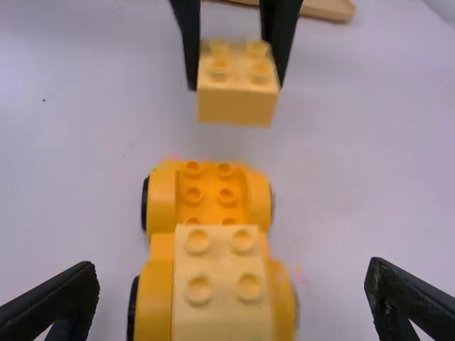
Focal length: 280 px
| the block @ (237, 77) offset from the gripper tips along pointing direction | 0.049m |
